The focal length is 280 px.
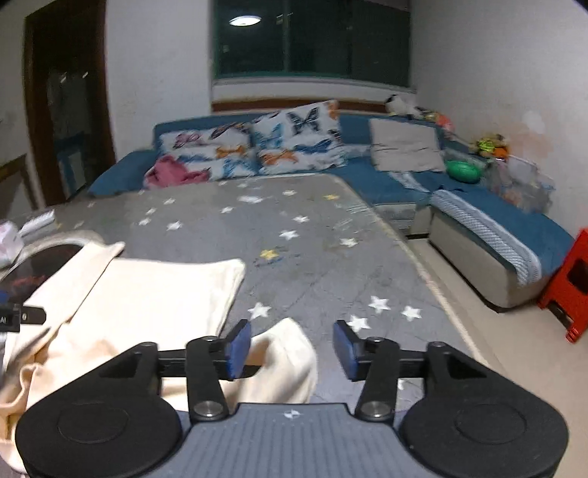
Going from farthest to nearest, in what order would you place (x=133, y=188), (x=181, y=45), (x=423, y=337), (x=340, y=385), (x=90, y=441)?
(x=181, y=45), (x=133, y=188), (x=423, y=337), (x=340, y=385), (x=90, y=441)

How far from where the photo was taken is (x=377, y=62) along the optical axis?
2.447 m

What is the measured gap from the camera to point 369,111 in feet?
7.254

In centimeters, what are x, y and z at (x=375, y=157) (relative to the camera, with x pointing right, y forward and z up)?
(58.8, 194.2, 59.7)

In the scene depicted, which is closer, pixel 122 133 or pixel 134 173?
pixel 134 173

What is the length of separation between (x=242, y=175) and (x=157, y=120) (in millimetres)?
851

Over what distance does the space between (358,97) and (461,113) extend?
0.964 meters

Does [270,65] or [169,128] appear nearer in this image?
[169,128]

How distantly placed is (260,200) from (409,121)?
196.0 cm

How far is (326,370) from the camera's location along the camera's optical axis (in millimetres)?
218

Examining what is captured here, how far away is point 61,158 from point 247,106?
2.104 meters

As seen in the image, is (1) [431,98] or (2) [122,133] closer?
(2) [122,133]

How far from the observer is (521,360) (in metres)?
0.844

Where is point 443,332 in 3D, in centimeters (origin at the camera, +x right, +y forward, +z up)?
(15.4, 25.0, -9.3)

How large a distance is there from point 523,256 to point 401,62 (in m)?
2.512

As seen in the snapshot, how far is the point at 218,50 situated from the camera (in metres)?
2.152

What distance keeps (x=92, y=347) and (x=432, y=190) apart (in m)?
1.734

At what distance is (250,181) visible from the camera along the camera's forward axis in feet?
2.077

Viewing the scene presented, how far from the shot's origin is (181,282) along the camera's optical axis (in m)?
0.308

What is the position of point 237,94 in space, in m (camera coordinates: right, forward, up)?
(-0.484, 2.186, 1.253)

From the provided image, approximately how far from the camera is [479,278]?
1.195m

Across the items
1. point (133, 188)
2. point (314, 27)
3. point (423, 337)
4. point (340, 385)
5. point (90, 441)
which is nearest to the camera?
point (90, 441)

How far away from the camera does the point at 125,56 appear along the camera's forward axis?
1449 millimetres
